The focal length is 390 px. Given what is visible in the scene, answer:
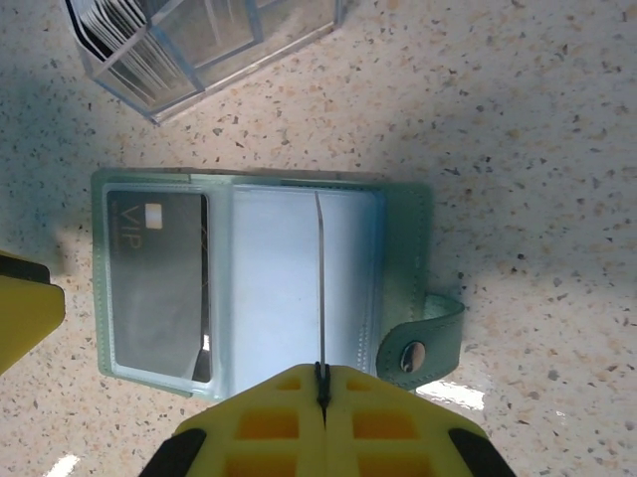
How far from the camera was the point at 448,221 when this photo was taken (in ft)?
0.462

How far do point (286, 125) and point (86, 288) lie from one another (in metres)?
0.139

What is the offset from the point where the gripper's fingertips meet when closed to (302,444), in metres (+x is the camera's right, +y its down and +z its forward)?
(-0.004, -0.003, -0.033)

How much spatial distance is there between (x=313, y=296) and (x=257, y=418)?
0.087 m

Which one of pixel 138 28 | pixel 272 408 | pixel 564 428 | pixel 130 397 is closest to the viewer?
pixel 272 408

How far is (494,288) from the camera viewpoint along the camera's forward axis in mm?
139

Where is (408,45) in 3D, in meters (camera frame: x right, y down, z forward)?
(0.031, -0.070, 0.137)

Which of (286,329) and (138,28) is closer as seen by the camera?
(138,28)

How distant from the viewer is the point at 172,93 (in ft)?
0.517

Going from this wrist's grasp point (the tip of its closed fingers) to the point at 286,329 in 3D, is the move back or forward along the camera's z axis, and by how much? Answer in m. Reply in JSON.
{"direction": "forward", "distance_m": 0.070}

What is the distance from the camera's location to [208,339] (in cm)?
17.5

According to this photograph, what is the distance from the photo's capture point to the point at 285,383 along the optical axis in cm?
8.1

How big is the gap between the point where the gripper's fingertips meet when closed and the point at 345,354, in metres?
0.066

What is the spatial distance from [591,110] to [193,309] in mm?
169

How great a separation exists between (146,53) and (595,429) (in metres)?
0.198

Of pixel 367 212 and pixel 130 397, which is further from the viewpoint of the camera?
pixel 130 397

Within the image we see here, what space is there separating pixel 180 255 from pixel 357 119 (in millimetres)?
98

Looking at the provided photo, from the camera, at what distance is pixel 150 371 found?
0.187 metres

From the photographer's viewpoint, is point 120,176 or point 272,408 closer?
point 272,408

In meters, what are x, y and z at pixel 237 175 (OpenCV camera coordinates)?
(-0.035, -0.029, 0.166)

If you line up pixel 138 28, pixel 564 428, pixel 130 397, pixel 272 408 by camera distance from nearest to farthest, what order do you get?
pixel 272 408 < pixel 138 28 < pixel 564 428 < pixel 130 397

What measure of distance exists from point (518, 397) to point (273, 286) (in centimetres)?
10.2

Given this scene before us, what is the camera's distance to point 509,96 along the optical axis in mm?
129

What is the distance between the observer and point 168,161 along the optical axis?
17.6cm

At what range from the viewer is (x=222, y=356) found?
17.5 centimetres

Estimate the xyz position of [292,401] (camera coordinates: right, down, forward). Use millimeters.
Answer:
(-5, 30, 73)

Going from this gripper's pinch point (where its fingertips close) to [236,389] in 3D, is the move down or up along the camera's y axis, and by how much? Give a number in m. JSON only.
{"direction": "down", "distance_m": 0.031}
